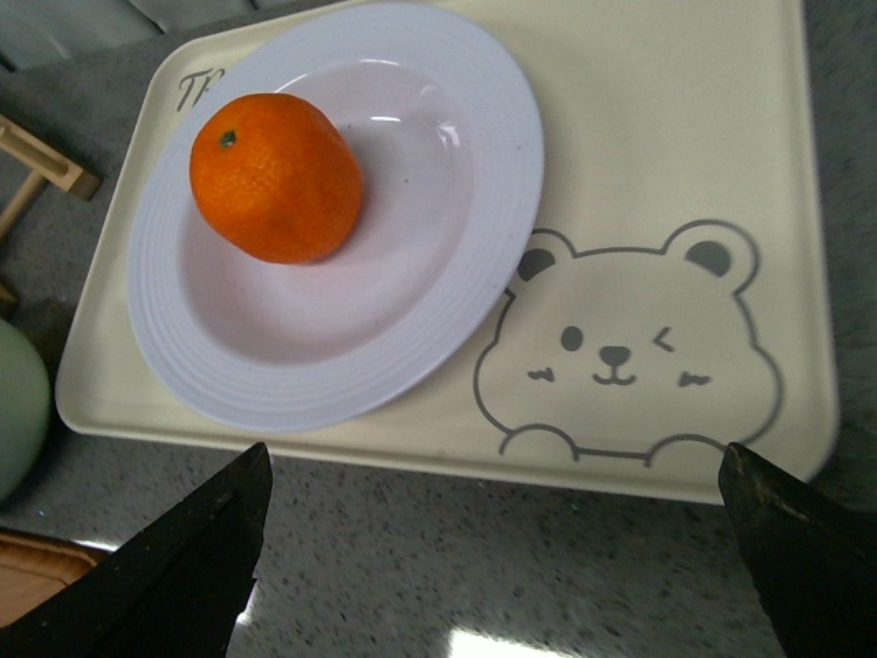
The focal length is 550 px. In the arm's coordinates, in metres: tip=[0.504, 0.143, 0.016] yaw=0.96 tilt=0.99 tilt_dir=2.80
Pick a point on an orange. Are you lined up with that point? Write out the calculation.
Orange: at (276, 177)
Going straight down, the gripper lands at: (576, 518)
Offset right in the picture ≈ -0.099 m
Offset up in the picture ≈ 0.127 m
Picture right, in the arm's axes = (cos(yaw), sin(yaw)) = (cos(0.96), sin(0.96)) = (0.574, 0.819)
Picture up, in the arm's axes = (-sin(yaw), cos(yaw)) = (-0.819, 0.574)
Move = offset right * picture right + offset up * picture up = -0.099 * (0.574, 0.819) + 0.127 * (-0.819, 0.574) = (-0.161, -0.008) m
Goal = tip + move = (0.504, 0.143) + (-0.161, -0.008) = (0.343, 0.135) m
Distance to move = sqrt((-0.161)^2 + (-0.008)^2) = 0.161 m
Lined up (within 0.02 m)? 0.161 >= 0.02, so no
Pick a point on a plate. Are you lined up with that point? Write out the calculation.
Plate: at (269, 348)
Going straight down, the gripper lands at: (576, 518)
Offset right in the picture ≈ -0.134 m
Offset up in the picture ≈ 0.076 m
Picture right, in the arm's axes = (cos(yaw), sin(yaw)) = (cos(0.96), sin(0.96)) = (0.574, 0.819)
Picture up, in the arm's axes = (-sin(yaw), cos(yaw)) = (-0.819, 0.574)
Move = offset right * picture right + offset up * picture up = -0.134 * (0.574, 0.819) + 0.076 * (-0.819, 0.574) = (-0.139, -0.066) m
Goal = tip + move = (0.504, 0.143) + (-0.139, -0.066) = (0.365, 0.077) m
Distance to move = sqrt((-0.139)^2 + (-0.066)^2) = 0.154 m
Lined up (within 0.02 m)? 0.154 >= 0.02, so no
